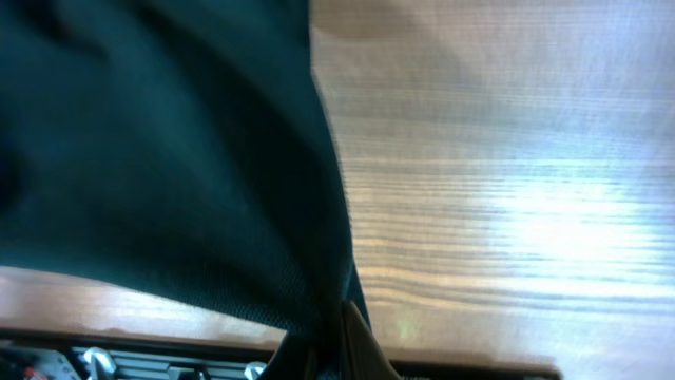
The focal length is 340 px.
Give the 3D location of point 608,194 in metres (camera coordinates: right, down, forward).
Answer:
(0.190, 0.004, 0.235)

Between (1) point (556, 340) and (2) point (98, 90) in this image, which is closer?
(2) point (98, 90)

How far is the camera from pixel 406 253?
284 millimetres

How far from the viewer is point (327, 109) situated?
0.234 metres

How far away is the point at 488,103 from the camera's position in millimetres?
218

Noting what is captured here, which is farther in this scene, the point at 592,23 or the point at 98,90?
the point at 98,90

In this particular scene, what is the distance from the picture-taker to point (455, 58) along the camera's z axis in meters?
0.208

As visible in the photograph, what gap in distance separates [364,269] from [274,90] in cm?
16.8

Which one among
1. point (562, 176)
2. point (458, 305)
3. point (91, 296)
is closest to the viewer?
point (562, 176)

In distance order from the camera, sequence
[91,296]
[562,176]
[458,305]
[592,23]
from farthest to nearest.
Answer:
[91,296] → [458,305] → [562,176] → [592,23]

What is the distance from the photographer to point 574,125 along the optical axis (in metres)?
0.216

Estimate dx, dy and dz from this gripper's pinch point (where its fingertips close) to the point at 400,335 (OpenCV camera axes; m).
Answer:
(0.065, 0.108, 0.238)

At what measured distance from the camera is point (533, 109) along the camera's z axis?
0.215 meters

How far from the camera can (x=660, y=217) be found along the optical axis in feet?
0.778

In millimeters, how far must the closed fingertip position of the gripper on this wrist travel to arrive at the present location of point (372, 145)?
164

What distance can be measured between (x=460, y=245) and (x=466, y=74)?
133 mm

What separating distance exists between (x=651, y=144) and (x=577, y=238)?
0.258ft

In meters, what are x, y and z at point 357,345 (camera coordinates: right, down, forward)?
(0.004, 0.030, 0.065)

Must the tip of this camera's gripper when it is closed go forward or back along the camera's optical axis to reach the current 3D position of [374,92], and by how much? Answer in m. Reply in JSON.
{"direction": "forward", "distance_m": 0.130}

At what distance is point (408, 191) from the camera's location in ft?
0.841

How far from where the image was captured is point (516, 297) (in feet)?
0.951

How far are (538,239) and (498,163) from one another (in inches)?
2.94

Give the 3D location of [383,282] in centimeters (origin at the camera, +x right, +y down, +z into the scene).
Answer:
(4.4, 8.3, 30.3)

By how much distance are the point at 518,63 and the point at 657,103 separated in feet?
0.284

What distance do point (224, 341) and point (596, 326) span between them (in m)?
0.362

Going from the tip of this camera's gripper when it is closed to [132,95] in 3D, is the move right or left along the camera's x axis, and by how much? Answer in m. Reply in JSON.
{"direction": "left", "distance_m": 0.141}

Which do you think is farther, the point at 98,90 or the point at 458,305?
the point at 458,305
